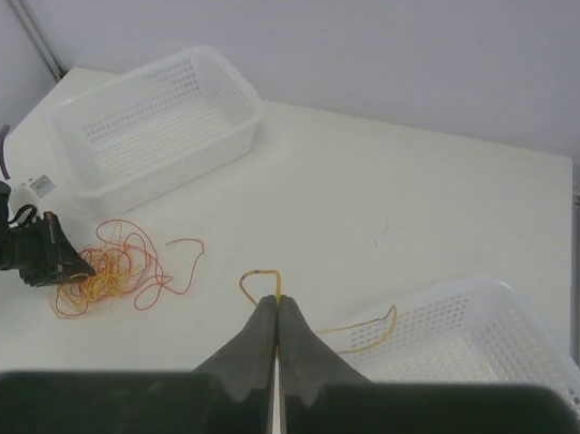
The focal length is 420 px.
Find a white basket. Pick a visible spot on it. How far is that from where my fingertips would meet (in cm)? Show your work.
Where the fingertips would meet: at (276, 299), depth: about 14.9 cm
White basket: at (180, 117), depth: about 88.1 cm
Forward = object depth - fingertip depth = 88.1 - 14.9 = 73.2 cm
Right of the fingertips: about -20.9 cm
Down from the fingertips: about -29.7 cm
Total distance = sqrt(forward^2 + right^2 + down^2) = sqrt(73.2^2 + (-20.9)^2 + (-29.7)^2) = 81.7 cm
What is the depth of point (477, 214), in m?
0.73
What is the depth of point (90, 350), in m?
0.62
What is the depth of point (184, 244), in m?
0.72
